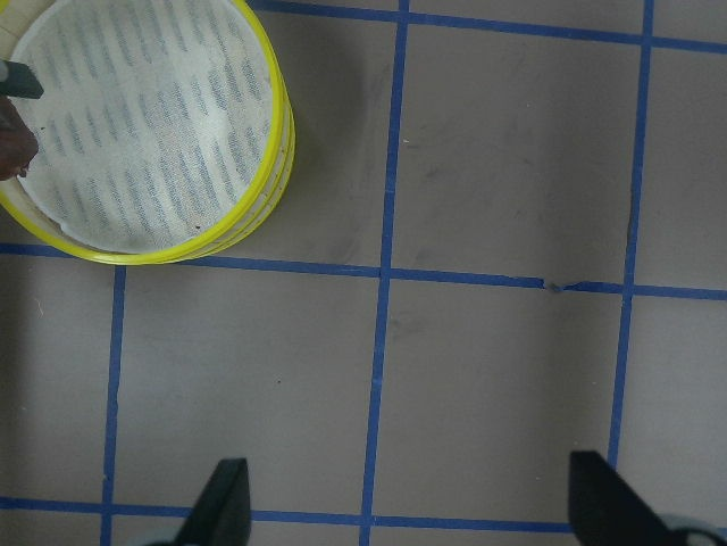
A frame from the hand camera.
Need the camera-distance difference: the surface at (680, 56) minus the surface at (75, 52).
108 mm

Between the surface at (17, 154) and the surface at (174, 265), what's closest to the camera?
the surface at (17, 154)

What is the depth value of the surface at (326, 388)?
495 mm

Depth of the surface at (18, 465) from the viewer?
484 mm

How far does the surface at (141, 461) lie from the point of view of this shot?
489 mm

